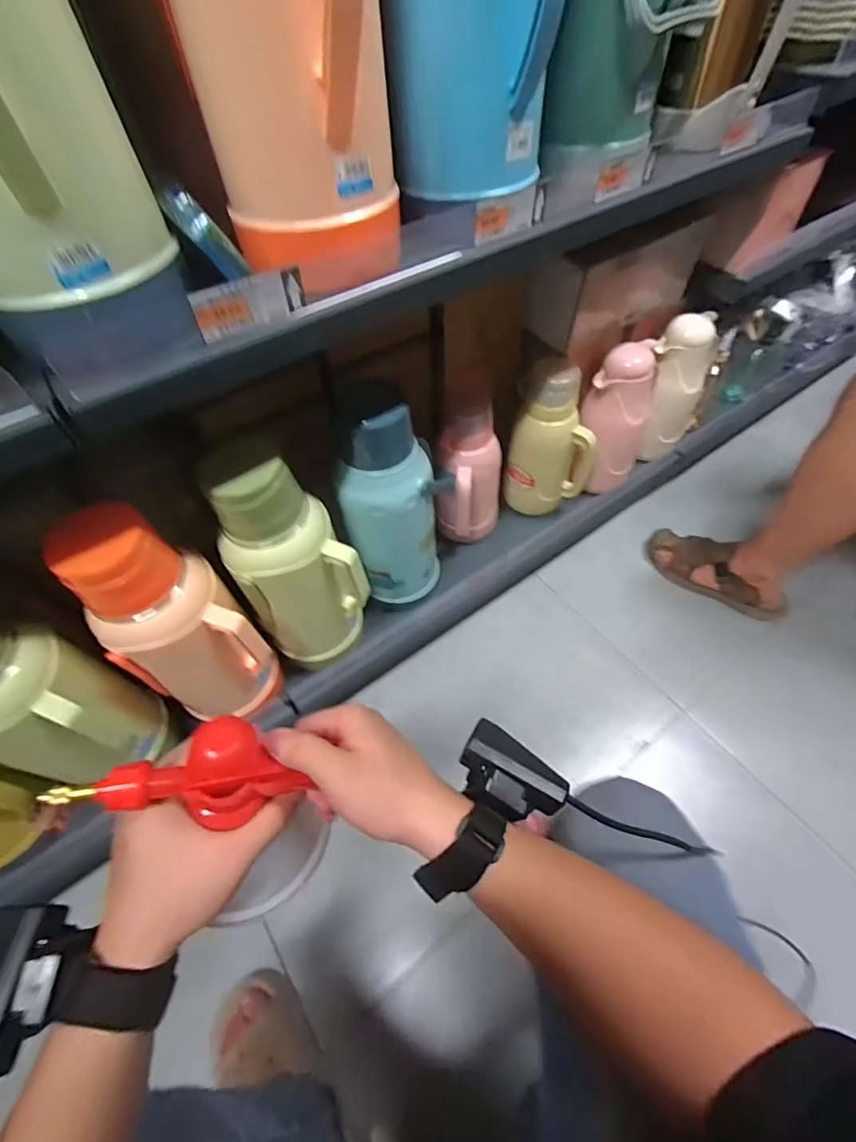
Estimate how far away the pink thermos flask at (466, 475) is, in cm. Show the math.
Opposite edges: (471, 390), (468, 544)
Actual size ≈ 26.7 cm
Size in the image = √((471 - 468)² + (544 - 390)²) = 154 px
Focal length ≈ 470 px
Distance from the camera = focal length × actual size / size in the image = 470 × 26.7 / 154 = 81.5 cm
